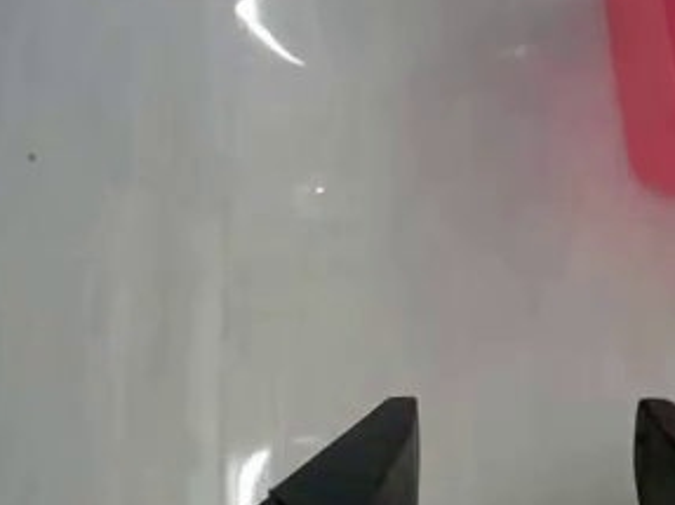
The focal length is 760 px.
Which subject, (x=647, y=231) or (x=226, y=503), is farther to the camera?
(x=647, y=231)

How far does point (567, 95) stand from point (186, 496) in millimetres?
208

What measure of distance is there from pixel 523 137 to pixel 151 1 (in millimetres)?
158

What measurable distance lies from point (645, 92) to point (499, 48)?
0.07 meters

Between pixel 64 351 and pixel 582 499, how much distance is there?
0.18 metres

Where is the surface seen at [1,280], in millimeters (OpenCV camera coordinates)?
(-115, 11, 292)

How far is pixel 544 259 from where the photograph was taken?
28.1 centimetres

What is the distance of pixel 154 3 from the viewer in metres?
0.33

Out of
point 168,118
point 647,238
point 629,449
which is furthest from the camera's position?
point 168,118

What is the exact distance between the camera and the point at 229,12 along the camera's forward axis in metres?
0.33

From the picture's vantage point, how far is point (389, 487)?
7.9 cm

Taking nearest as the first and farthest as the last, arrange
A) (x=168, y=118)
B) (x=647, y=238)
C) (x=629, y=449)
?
(x=629, y=449) → (x=647, y=238) → (x=168, y=118)

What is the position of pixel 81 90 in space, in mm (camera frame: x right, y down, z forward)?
(-95, -61, 319)

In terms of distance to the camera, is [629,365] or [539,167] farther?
[539,167]

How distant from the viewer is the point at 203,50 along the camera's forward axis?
1.058 feet

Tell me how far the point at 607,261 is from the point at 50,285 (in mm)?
201

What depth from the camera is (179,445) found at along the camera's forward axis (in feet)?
0.87

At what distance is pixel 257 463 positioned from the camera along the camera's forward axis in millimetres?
262

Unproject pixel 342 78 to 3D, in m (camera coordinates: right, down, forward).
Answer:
(0.004, -0.068, 0.314)

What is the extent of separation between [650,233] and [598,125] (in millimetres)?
49

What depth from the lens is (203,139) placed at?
0.31 meters

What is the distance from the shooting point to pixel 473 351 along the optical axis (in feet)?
0.89

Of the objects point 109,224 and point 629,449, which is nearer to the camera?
point 629,449
